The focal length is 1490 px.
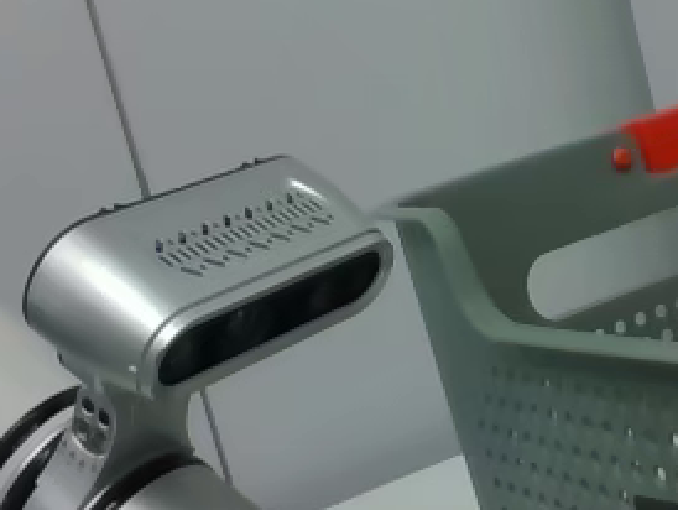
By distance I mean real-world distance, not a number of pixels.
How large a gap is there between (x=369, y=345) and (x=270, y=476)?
10.0 centimetres

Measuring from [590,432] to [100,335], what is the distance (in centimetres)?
14.2

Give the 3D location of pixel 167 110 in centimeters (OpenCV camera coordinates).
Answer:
(-10.0, -8.5, 88.4)

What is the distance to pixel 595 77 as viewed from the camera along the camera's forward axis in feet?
3.214

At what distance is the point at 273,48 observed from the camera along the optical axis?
90.4cm

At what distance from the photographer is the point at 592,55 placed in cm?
97.8

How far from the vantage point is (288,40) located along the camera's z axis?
0.907 meters

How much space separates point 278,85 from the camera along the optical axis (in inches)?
35.69

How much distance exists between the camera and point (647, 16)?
36.77 inches

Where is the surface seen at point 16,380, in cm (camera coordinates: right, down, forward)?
(-10.5, 4.1, 49.7)

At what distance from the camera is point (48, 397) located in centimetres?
49.0

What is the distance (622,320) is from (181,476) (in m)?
0.206

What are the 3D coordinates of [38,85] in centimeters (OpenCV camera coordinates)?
(-16.9, -9.6, 85.7)

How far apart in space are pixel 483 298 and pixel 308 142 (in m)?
0.462

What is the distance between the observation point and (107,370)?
0.428m

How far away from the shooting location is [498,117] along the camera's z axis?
0.958m
